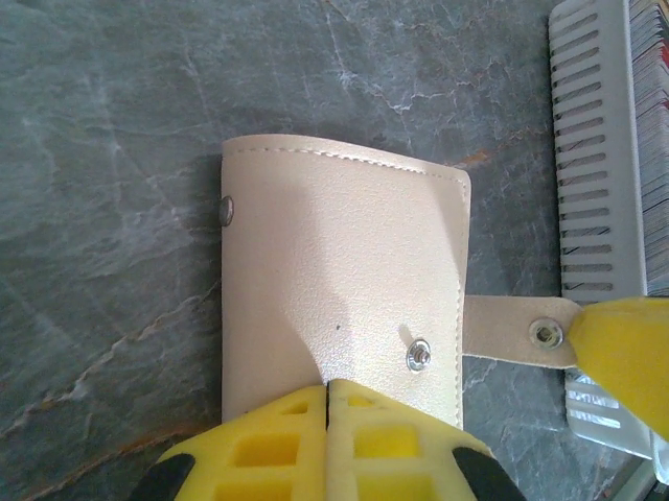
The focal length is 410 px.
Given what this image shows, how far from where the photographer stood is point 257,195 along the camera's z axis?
8.6cm

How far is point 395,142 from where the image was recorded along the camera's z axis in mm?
142

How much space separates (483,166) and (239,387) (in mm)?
145

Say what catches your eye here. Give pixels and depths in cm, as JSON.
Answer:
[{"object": "white tray", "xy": [585, 157], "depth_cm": 21.9}, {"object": "tan card holder", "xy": [345, 270], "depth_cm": 9.4}]

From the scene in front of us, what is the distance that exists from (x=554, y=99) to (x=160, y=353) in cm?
24.9

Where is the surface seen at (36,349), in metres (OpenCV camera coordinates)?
(-0.052, 0.017, 0.072)

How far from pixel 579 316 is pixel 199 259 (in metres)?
0.108

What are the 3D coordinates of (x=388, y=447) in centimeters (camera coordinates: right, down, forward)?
(1.0, 3.5, 7.2)

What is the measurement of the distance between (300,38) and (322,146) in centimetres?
4.7

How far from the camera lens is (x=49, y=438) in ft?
0.237

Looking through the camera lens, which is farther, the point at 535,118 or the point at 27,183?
the point at 535,118

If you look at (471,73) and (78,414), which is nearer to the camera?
(78,414)

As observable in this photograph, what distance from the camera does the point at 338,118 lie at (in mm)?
124

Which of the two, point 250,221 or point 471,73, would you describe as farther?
point 471,73

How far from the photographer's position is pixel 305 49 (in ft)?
0.386

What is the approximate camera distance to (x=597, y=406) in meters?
0.207

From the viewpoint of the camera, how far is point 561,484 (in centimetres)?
21.5

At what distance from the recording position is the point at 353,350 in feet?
0.312
